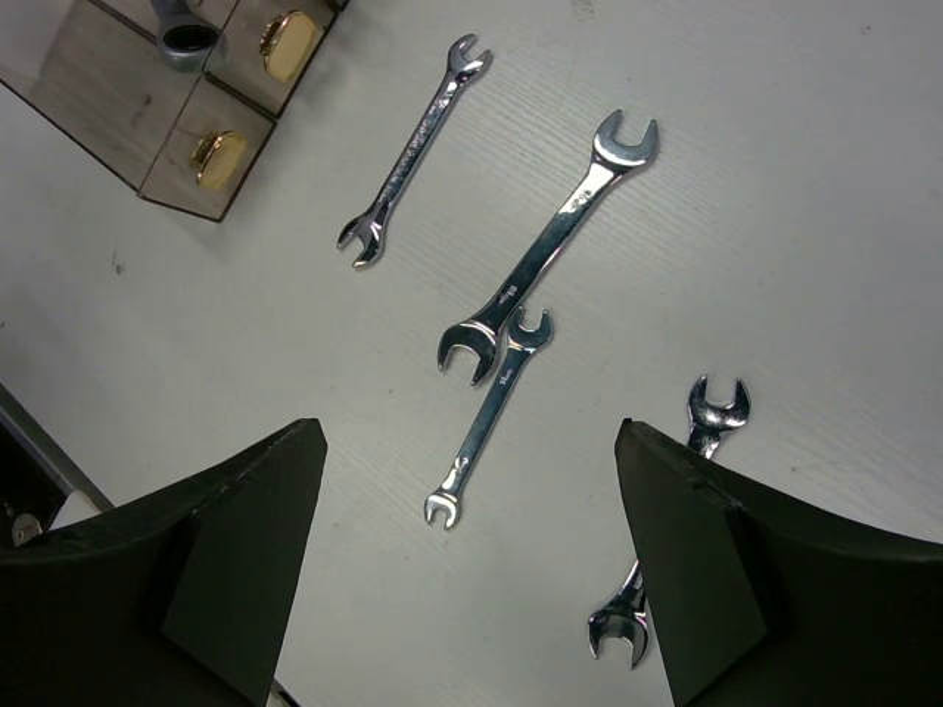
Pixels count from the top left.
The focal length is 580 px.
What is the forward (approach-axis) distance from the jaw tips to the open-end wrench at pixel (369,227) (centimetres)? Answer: Estimated 20.2cm.
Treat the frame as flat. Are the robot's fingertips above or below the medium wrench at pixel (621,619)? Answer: In the frame, the robot's fingertips are above the medium wrench at pixel (621,619).
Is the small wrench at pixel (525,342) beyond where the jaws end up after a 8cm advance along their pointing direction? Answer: Yep
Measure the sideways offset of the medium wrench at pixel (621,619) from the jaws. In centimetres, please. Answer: My estimate is 7.9cm right.
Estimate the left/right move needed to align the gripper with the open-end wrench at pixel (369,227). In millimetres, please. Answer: 60mm left or so.
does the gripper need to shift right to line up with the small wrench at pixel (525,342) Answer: Yep
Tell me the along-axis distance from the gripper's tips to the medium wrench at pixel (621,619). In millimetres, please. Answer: Around 8mm forward.
